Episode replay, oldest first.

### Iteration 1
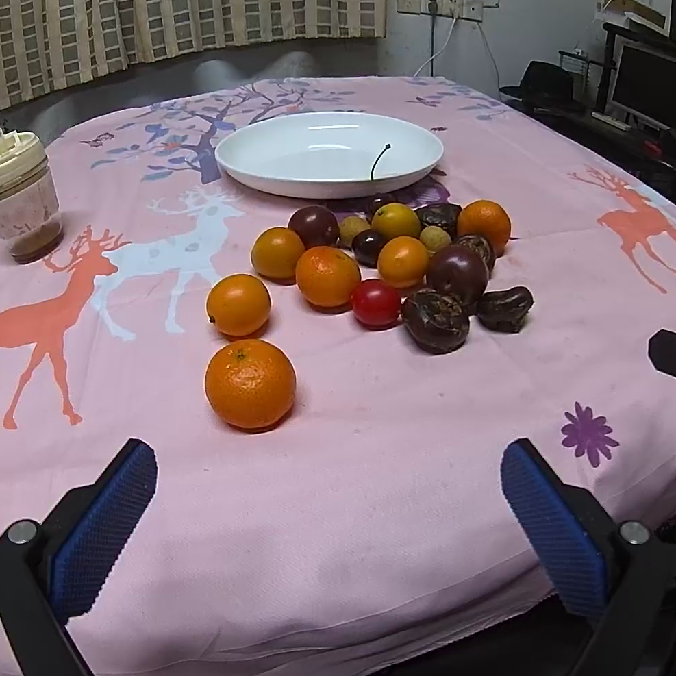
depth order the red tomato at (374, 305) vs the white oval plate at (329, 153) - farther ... the white oval plate

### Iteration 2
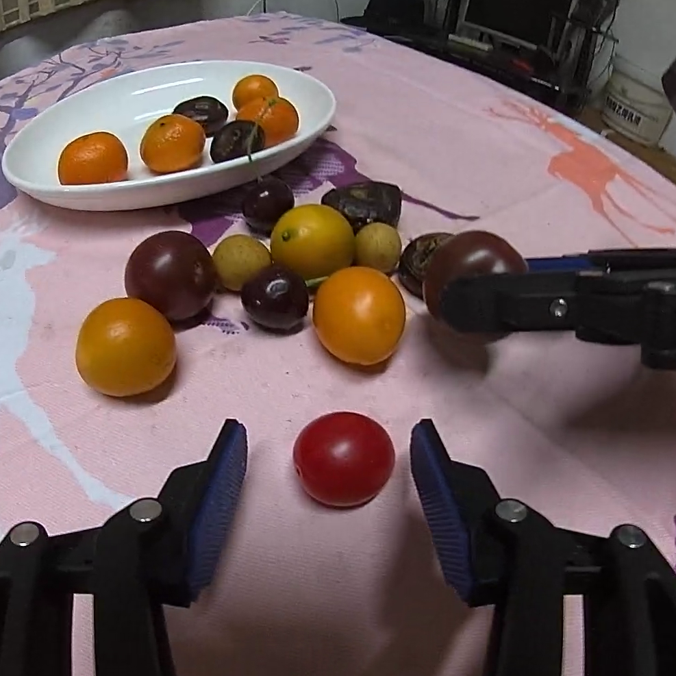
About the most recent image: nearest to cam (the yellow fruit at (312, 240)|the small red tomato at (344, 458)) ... the small red tomato
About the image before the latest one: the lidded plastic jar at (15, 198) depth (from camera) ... 30.0 cm
